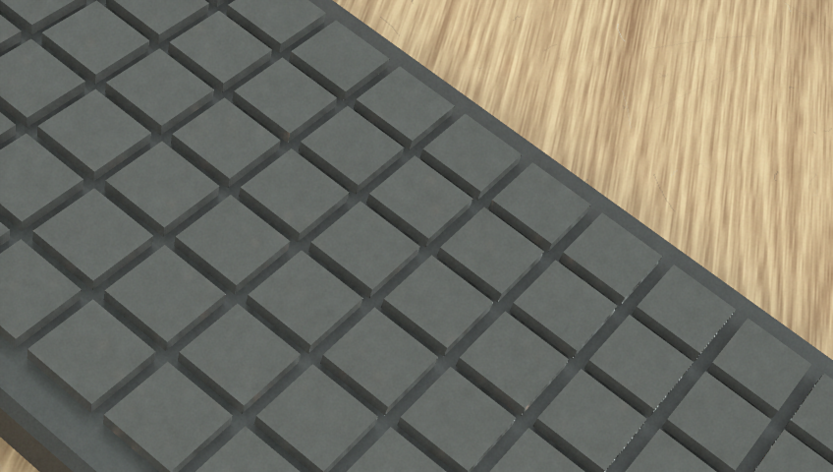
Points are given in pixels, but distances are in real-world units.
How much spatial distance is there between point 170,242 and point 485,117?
82 mm

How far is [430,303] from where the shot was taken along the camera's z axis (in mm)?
280

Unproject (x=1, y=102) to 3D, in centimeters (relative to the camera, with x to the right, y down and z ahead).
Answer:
(-8.5, -2.7, 28.9)

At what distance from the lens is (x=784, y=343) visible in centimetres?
29.9

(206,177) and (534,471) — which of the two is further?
(206,177)

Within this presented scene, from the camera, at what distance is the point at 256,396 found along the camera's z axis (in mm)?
259

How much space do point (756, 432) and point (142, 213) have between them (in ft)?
0.422

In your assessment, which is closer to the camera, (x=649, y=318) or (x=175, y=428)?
(x=175, y=428)

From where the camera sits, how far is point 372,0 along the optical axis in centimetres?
35.8

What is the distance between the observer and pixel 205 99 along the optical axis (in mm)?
302

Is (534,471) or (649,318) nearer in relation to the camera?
(534,471)

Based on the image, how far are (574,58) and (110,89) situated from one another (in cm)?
12.4

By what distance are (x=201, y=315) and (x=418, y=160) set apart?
6.3 centimetres

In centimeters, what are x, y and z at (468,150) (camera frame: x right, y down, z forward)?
(1.1, -1.9, 30.8)

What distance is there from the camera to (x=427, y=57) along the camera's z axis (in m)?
0.349

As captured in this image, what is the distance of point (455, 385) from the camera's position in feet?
0.882

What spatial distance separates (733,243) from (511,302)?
7.2 cm

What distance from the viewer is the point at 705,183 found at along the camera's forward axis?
344 millimetres

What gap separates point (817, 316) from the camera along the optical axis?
0.325 metres

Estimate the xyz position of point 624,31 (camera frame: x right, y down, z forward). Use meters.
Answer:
(0.055, -0.054, 0.373)

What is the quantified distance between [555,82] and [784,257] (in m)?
0.071
